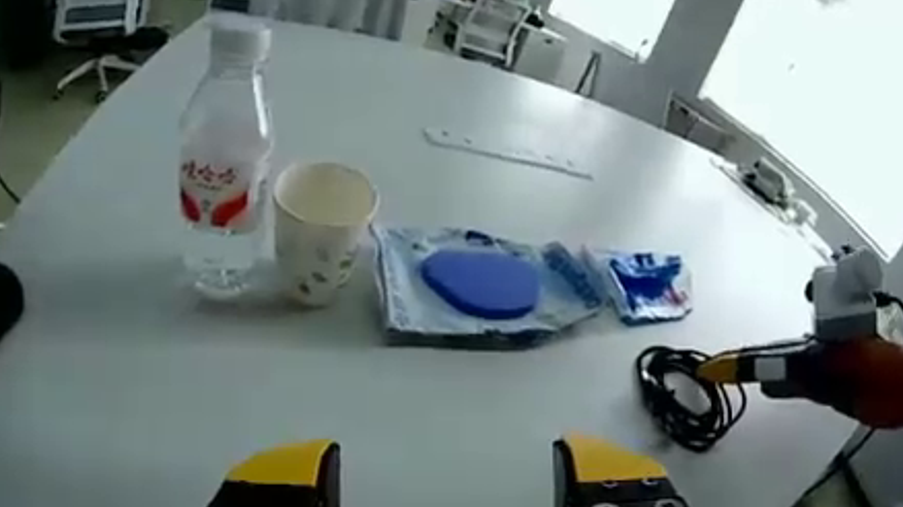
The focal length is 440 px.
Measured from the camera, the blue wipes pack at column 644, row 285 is 44cm away.
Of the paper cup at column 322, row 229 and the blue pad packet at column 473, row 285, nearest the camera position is the paper cup.
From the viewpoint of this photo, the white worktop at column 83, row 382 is 17cm away.
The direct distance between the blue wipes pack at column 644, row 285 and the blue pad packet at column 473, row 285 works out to 21cm.
